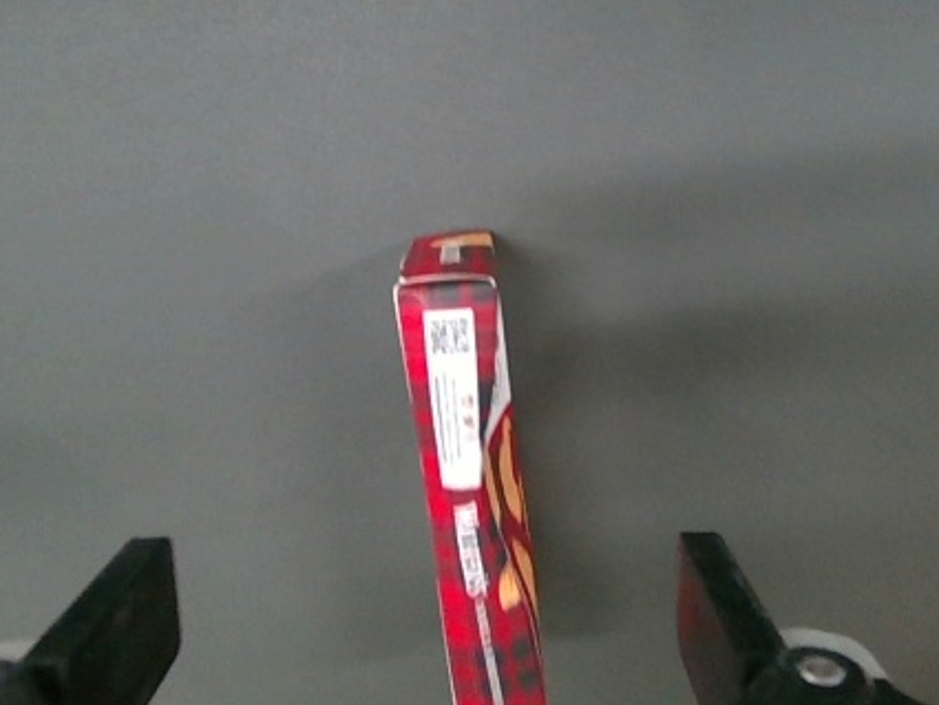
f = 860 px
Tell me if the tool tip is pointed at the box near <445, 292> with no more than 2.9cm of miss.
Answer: Yes.
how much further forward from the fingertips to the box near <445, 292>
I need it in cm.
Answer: 15.8cm.
